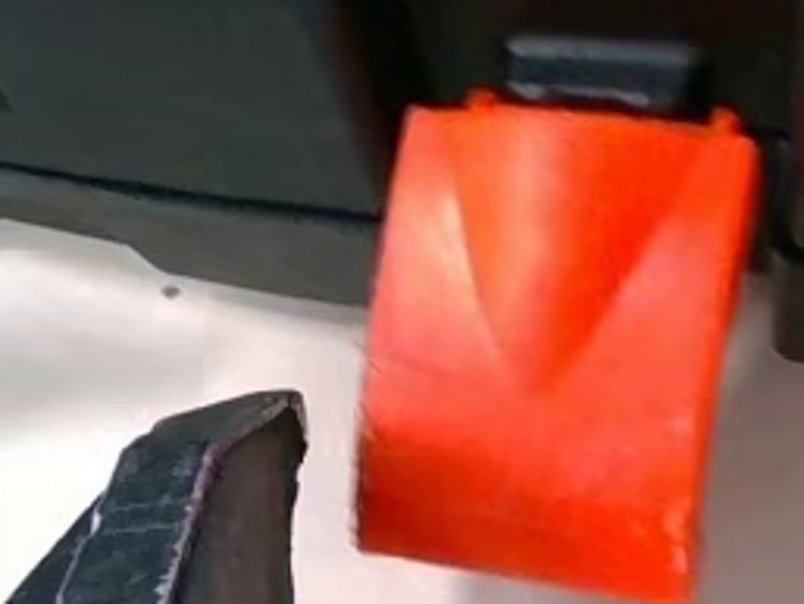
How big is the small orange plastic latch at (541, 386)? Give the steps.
True size ≈ 3.6 cm
Endpoints: (511, 572), (587, 112)
Size in the image = sqrt((587 - 511)^2 + (572 - 112)^2) = 466 px
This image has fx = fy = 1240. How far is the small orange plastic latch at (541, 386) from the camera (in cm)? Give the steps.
Distance = focal length * true size / size in the image = 1240 * 3.6 / 466 = 9.6 cm
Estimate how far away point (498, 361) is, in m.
0.096
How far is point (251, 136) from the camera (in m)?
0.110
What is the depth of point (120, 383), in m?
0.152
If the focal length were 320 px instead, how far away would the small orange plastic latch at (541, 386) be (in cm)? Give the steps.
Distance = focal length * true size / size in the image = 320 * 3.6 / 466 = 2.5 cm
